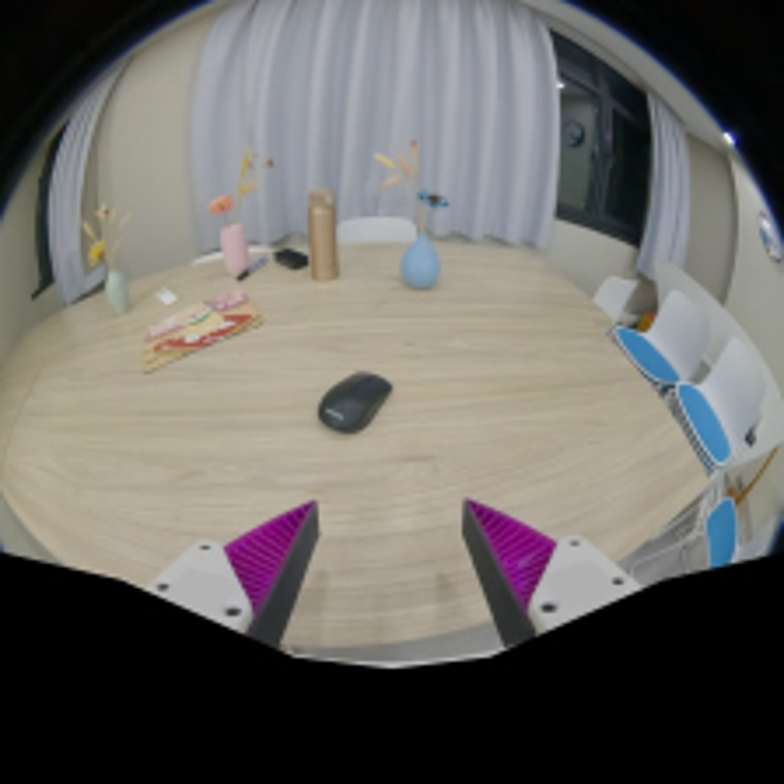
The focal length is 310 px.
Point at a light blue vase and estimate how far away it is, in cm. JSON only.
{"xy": [421, 257], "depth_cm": 59.5}
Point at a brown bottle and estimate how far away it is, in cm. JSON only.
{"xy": [323, 236], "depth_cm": 59.9}
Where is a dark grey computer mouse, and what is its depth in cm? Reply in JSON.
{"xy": [355, 400], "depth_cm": 35.5}
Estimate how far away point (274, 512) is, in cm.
27.3
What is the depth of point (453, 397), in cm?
41.2
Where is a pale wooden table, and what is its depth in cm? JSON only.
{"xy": [211, 456], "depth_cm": 31.2}
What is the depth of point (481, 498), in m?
0.301
